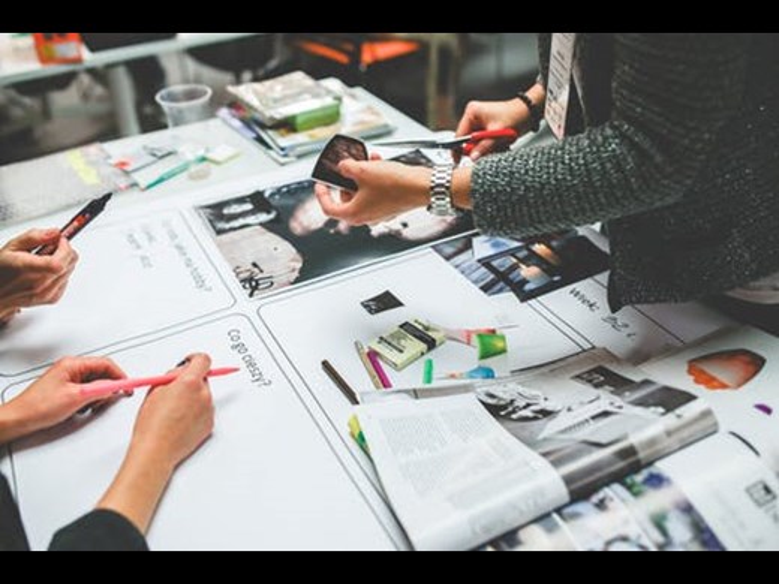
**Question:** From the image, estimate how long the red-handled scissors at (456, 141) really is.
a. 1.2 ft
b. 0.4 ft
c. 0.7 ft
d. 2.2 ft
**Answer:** c.

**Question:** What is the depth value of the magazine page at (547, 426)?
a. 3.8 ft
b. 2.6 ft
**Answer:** a.

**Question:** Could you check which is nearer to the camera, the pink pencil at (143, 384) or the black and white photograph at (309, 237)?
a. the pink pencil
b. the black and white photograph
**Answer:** a.

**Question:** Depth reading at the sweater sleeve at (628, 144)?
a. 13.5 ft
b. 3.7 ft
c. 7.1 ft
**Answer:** b.

